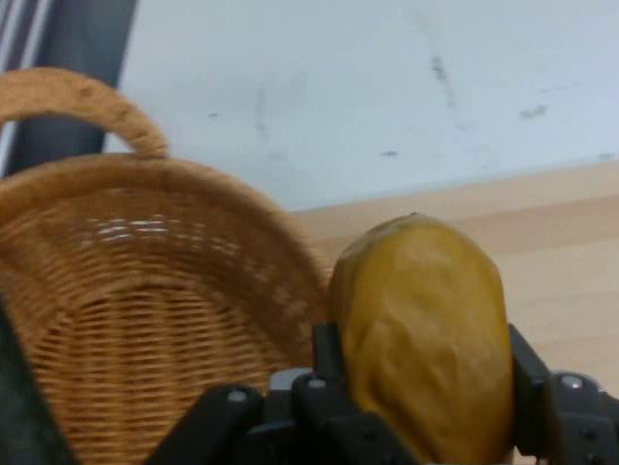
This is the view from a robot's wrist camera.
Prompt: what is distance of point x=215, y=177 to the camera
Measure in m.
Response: 0.326 m.

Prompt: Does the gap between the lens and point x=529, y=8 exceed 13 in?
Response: Yes.

